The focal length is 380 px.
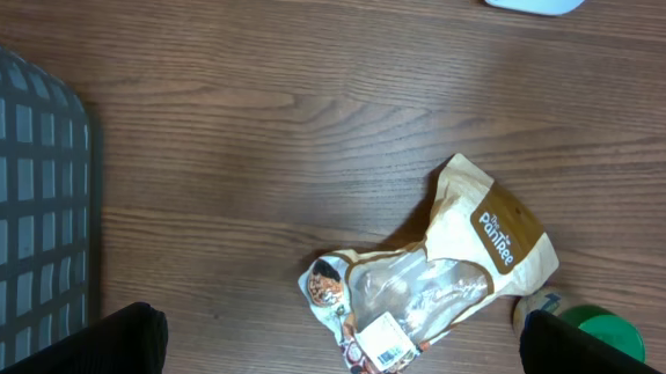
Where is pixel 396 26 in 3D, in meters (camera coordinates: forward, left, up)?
(0.361, -0.061, 0.154)

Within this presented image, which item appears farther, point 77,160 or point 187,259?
point 187,259

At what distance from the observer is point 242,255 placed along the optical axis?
360 mm

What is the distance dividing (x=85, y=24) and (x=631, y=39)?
0.528 metres

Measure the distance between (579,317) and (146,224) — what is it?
0.388 metres

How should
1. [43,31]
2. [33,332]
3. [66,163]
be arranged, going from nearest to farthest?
[33,332] < [66,163] < [43,31]

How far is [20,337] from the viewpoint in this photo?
0.758 feet

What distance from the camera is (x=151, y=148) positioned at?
35.7 centimetres

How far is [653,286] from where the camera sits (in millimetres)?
372

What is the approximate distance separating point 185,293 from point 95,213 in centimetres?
10.9

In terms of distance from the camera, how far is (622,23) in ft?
1.203

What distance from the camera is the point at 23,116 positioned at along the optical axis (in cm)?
23.2

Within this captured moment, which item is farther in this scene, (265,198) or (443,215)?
(265,198)

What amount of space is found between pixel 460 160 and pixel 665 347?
29.2 cm

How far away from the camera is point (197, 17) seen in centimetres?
35.6

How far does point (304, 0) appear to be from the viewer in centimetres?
35.8

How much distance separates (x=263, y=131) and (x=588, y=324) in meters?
0.321

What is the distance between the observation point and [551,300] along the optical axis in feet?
1.091

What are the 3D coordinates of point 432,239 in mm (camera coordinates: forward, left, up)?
(312, -83, -44)

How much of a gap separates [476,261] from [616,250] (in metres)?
0.171

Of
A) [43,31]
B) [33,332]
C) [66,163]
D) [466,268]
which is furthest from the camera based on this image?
[43,31]

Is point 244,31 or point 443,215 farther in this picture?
point 244,31

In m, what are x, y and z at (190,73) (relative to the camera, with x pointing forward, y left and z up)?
(0.357, 0.133, 0.106)
